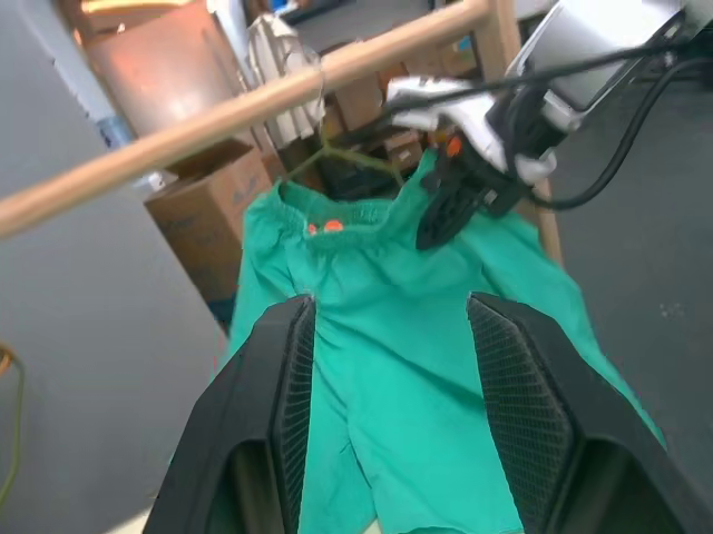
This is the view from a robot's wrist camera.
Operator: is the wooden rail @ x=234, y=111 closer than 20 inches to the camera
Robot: Yes
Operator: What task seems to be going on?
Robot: Hanging up or taking down green shorts.
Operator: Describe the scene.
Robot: A pair of green shorts hangs below a wooden rod, with two dark gripper jaws in the foreground. Another robot arm with a black gripper and cables reaches in at the upper right. Cardboard boxes and other clutter sit in the background beside a grey floor.
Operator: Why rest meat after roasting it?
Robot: Resting helps the meat keep more of its juices when it is cut.
